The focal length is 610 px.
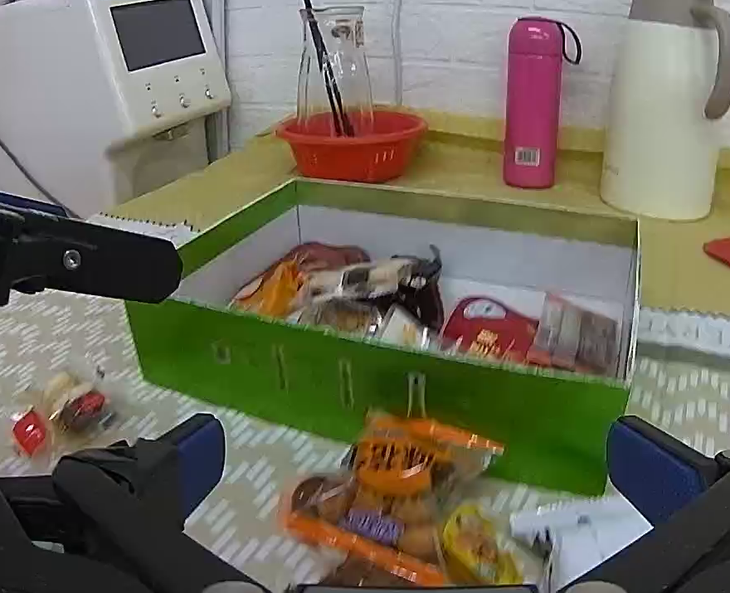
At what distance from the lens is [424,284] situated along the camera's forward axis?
413 mm

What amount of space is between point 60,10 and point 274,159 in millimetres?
377

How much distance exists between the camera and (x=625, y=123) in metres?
0.596

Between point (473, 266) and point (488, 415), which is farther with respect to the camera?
point (473, 266)

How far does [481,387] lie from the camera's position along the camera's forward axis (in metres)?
0.264

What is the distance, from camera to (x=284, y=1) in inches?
32.31

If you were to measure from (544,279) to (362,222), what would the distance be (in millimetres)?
149

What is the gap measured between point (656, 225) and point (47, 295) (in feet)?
1.918

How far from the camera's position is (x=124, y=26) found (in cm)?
72.7

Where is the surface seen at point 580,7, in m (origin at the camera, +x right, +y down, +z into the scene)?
(0.252, -0.343, 0.649)

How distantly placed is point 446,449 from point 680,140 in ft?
1.538

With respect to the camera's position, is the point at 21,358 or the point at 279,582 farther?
the point at 21,358

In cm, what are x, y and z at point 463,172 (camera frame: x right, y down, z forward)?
(12.0, -15.3, 74.5)

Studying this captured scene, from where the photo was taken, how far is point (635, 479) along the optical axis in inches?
4.37

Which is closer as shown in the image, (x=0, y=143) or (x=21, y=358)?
(x=21, y=358)

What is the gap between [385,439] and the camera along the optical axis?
25.5cm

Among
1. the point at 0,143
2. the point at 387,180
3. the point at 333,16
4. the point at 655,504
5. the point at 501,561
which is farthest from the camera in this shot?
the point at 0,143

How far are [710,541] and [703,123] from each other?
0.603 metres

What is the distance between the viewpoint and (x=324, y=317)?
0.348 meters

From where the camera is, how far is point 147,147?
0.830 metres

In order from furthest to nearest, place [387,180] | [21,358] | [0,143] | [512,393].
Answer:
[0,143] → [387,180] → [21,358] → [512,393]

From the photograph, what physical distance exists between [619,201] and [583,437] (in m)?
0.445

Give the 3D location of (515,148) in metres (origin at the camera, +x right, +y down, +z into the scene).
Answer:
(0.173, -0.171, 0.690)
